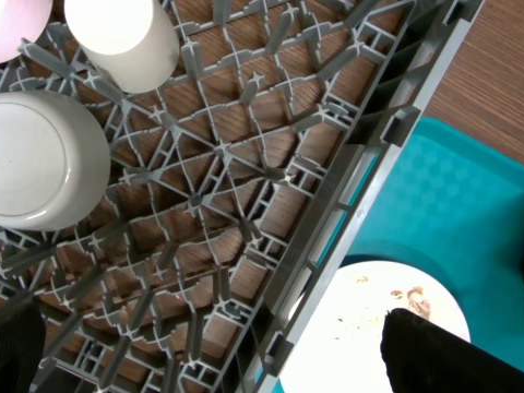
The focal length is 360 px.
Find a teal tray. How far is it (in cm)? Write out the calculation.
Location: (448, 224)
Edge pixels: (453, 293), (522, 166)
Size in the image = sqrt((522 - 453)^2 + (293 - 166)^2) = 145 px
Physical size: about 14.0 cm
Distance from the camera = focal length * physical size / size in the image = 360 * 14.0 / 145 = 34.8 cm
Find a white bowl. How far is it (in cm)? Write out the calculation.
Location: (28, 149)
Edge pixels: (28, 92), (28, 229)
Size in the image = 229 - 92 = 137 px
Physical size: about 10.0 cm
Distance from the camera = focal length * physical size / size in the image = 360 * 10.0 / 137 = 26.3 cm
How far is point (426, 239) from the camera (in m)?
0.353
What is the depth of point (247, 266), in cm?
35.2
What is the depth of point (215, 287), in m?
0.346
